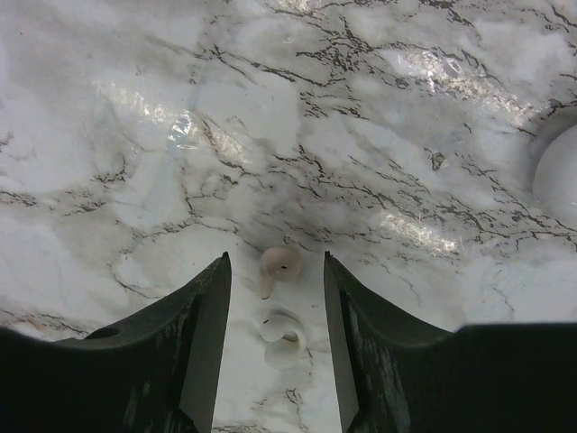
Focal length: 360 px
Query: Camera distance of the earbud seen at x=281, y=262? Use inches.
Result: 6.5 inches.
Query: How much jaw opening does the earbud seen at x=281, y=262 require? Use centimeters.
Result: 1.7 centimeters.
